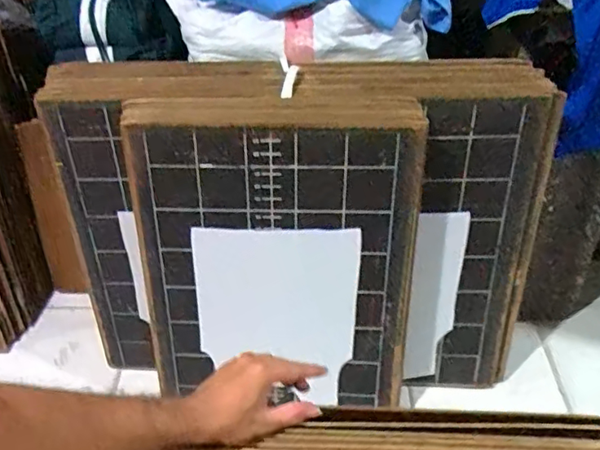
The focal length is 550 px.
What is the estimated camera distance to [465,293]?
1365 mm

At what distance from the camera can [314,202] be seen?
1.168m

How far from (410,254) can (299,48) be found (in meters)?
0.518

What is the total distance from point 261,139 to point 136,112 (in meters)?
0.260

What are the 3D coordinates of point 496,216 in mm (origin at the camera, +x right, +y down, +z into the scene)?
(451, -20, 1282)

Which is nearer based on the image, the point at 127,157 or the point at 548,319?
the point at 127,157

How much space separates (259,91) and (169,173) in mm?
252

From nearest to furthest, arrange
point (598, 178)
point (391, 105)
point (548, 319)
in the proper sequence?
point (391, 105)
point (598, 178)
point (548, 319)

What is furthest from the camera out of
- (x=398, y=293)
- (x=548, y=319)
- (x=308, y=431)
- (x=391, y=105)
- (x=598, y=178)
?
(x=548, y=319)

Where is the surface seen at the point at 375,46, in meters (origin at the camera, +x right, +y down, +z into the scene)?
(0.166, -0.392, 1.224)

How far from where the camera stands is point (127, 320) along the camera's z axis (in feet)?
4.918

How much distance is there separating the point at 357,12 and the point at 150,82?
1.535ft

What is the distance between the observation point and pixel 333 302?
1.294 meters

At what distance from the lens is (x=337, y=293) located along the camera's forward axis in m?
1.284

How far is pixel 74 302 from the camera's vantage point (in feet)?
5.813

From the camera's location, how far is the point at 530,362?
1554 mm

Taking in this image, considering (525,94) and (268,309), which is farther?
(268,309)

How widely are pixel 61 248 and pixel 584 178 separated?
1.464 meters

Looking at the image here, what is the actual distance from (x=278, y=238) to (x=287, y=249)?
0.034m

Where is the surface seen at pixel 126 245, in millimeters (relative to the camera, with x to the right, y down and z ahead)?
(-433, 52, 1377)

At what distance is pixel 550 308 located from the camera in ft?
5.340

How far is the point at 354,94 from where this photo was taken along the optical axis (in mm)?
1131

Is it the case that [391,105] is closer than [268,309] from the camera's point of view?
Yes
